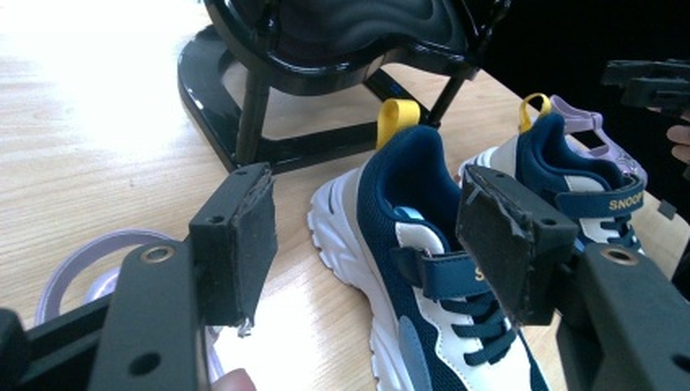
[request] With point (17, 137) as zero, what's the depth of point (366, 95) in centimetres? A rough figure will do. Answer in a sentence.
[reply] Point (366, 95) is farther by 20 cm.
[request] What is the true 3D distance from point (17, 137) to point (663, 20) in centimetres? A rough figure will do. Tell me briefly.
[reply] 132 cm or so.
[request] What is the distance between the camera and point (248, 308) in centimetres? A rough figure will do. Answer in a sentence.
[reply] That's 8 cm.
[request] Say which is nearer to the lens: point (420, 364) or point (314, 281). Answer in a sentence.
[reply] Point (420, 364) is closer.
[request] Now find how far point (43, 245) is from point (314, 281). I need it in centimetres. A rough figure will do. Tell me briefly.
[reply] Somewhere around 16 cm.
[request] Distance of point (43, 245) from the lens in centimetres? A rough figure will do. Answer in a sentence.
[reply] I'd estimate 20 cm.
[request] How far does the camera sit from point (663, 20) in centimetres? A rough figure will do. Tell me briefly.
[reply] Roughly 92 cm from the viewpoint.
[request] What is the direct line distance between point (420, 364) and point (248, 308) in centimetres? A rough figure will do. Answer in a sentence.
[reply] I get 13 cm.
